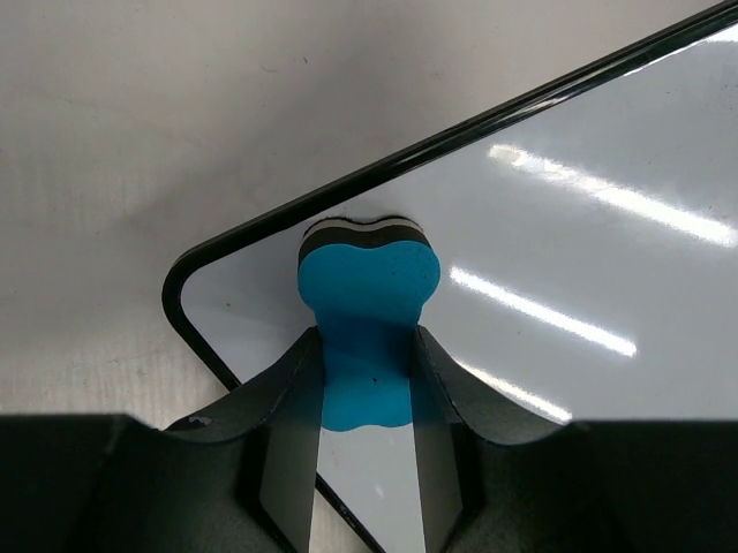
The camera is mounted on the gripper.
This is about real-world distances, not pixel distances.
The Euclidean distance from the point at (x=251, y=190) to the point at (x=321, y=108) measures 5 centimeters.
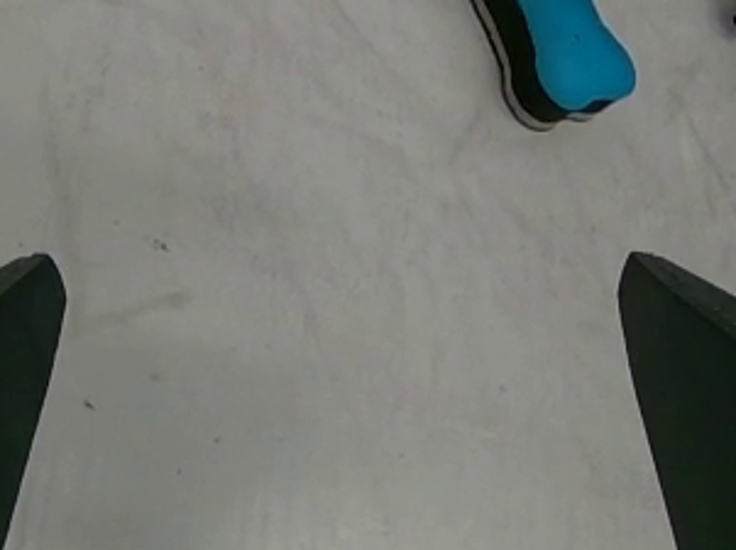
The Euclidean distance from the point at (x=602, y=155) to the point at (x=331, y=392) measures 13 centimeters.
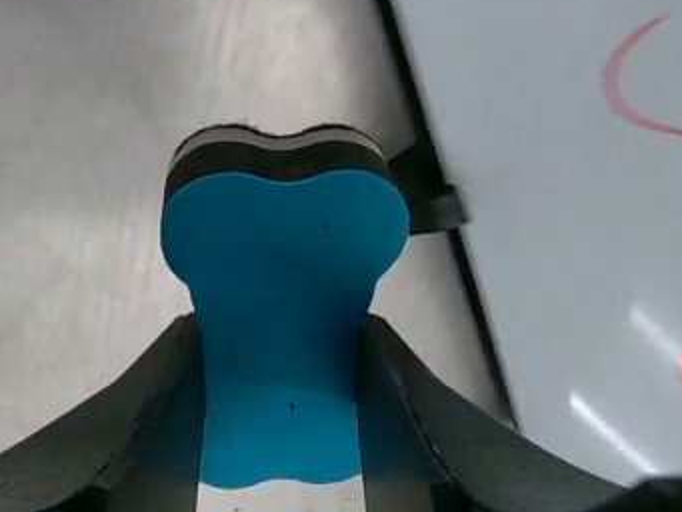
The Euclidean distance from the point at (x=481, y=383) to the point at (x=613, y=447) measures 5 centimeters.
